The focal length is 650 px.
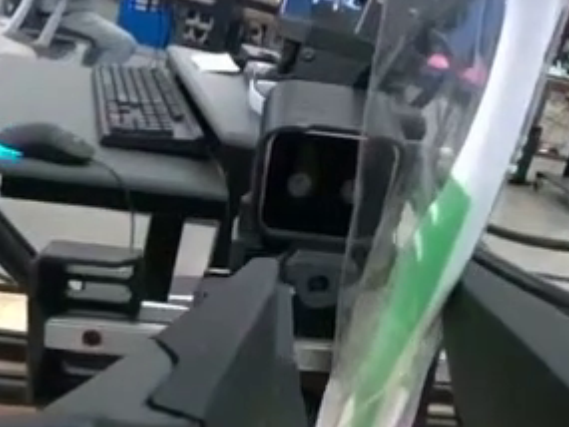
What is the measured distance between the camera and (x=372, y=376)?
0.341 feet

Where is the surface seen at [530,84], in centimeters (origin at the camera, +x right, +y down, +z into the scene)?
(3.1, -1.6, 8.0)

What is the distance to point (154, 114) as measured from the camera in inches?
40.69

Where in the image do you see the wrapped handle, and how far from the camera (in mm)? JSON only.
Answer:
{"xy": [370, 382], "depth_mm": 105}

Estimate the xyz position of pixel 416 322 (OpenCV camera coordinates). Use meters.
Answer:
(0.020, 0.016, 0.097)

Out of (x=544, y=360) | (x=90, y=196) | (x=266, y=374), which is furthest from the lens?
(x=90, y=196)

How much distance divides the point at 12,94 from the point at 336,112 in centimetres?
94.1

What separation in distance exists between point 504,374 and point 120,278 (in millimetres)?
167

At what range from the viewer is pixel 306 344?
0.222 m

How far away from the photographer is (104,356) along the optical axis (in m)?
0.219

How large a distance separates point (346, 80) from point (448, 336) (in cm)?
17.4

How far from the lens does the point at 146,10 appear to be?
12.352ft

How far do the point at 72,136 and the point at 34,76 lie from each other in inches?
13.59

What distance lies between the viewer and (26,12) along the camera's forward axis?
355.1 cm

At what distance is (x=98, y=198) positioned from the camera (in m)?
0.853

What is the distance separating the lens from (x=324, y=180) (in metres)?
0.221

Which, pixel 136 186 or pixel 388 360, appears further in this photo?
pixel 136 186

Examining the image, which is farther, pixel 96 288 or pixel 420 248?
pixel 96 288
